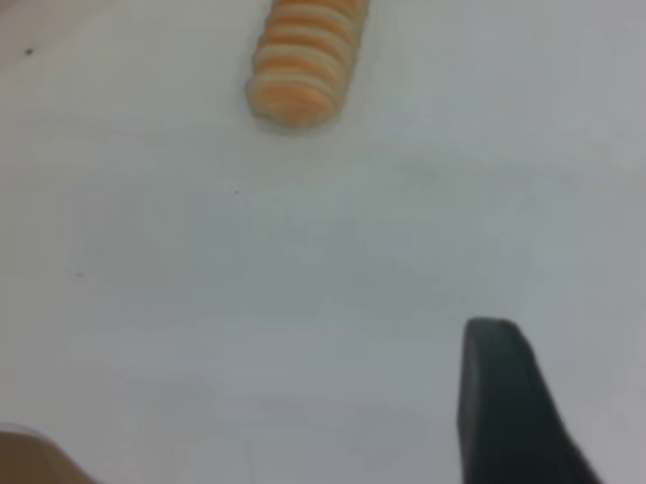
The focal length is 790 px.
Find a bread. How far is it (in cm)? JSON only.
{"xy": [309, 43], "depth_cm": 48.3}
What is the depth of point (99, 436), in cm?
40.4
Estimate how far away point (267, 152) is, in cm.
48.9
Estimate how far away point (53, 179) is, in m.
0.475
